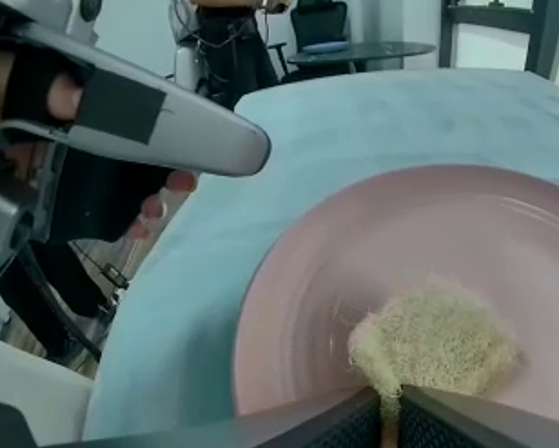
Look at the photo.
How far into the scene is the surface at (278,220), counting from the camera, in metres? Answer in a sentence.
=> In camera coordinates, the surface at (278,220) has a depth of 0.255 m.
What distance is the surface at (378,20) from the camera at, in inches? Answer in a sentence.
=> The surface at (378,20) appears at a camera distance of 75.3 in.
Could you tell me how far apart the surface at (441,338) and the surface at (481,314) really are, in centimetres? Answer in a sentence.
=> The surface at (441,338) and the surface at (481,314) are 2.6 cm apart.
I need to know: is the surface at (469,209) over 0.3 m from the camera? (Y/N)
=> N
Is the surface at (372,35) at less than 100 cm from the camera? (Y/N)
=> N
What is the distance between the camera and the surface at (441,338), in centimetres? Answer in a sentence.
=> The surface at (441,338) is at a depth of 10.6 cm.
